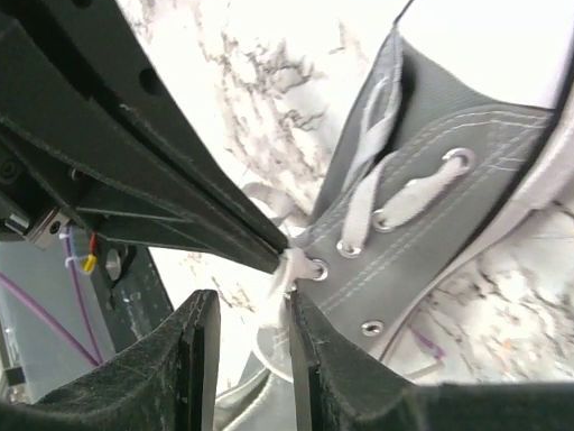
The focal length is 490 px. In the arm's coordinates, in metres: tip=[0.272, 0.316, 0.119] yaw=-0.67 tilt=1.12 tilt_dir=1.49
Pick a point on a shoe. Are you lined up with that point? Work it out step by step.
Shoe: at (432, 190)
Where the gripper would land, going straight down: (363, 283)
Gap right in the image ≈ 0.027 m
Gap up in the image ≈ 0.033 m
Image right, in the arm's axes = (cos(yaw), sin(yaw)) = (cos(-0.67), sin(-0.67)) = (0.784, -0.621)
Image up, in the arm's axes = (-sin(yaw), cos(yaw)) = (0.621, 0.784)
Move = gap right · image right + gap up · image up = 0.027 · (0.784, -0.621) + 0.033 · (0.621, 0.784) = (0.042, 0.009) m
New position = tip + move = (0.272, 0.316) + (0.042, 0.009) = (0.314, 0.325) m
Distance to move = √(0.042² + 0.009²) = 0.043 m
Lined up (within 0.02 m)? 0.043 ≥ 0.02, so no
